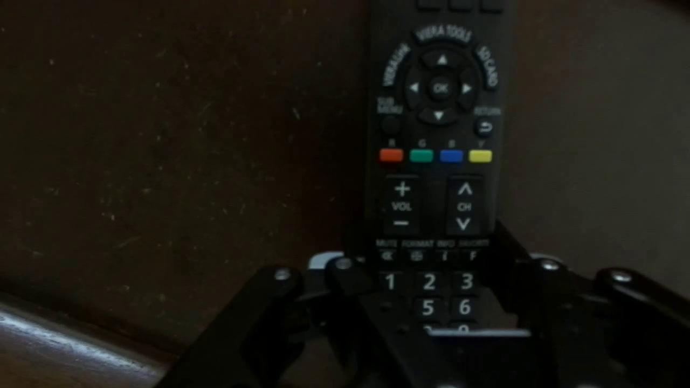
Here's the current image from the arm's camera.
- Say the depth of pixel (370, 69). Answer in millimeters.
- It's roughly 137 millimeters from the lens.
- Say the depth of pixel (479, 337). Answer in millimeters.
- It's roughly 95 millimeters from the lens.
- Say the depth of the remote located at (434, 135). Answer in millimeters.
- It's roughly 141 millimeters from the lens.
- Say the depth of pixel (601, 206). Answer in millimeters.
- It's roughly 181 millimeters from the lens.
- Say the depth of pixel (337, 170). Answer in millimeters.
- It's roughly 176 millimeters from the lens.
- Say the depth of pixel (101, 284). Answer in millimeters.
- It's roughly 184 millimeters from the lens.
